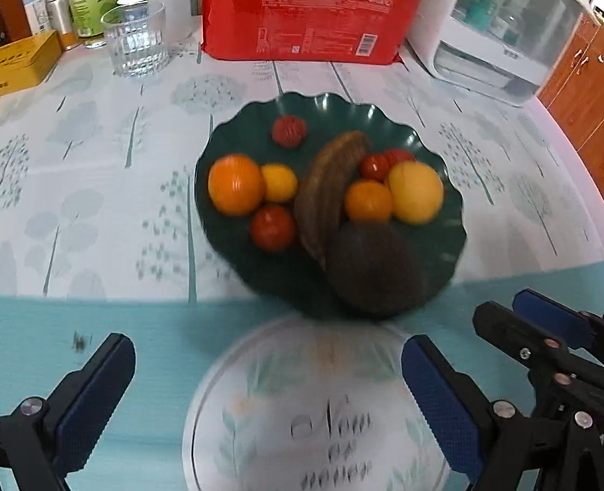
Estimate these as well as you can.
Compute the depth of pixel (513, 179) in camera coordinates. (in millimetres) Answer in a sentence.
That's 369 mm.
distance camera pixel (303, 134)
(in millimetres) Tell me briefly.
Approximately 299 mm.
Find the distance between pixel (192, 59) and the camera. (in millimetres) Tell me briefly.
Somewhere near 374 mm.
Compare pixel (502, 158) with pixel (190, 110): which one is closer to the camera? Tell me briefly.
Looks like pixel (190, 110).
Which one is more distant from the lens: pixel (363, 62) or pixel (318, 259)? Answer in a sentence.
The farther one is pixel (363, 62).
